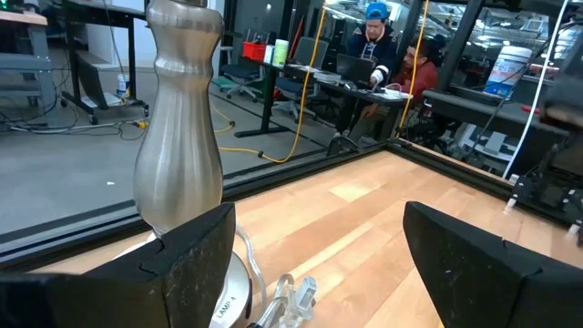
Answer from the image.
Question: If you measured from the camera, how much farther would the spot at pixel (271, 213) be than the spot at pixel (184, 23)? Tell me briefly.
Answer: Close to 29 cm.

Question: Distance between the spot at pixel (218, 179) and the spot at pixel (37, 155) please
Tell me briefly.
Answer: Around 246 cm, point to point.

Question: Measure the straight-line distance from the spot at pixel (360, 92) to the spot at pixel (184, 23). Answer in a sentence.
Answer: I get 192 cm.

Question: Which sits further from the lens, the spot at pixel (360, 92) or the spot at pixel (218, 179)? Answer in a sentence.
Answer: That would be the spot at pixel (360, 92).

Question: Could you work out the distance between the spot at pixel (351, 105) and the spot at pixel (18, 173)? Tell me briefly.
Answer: 220 cm or so.

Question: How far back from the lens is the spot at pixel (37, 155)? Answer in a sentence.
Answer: That's 198 cm.

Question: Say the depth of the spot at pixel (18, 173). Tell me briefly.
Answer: About 176 cm.

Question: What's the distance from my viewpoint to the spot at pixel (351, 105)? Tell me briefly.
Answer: Roughly 224 cm from the viewpoint.

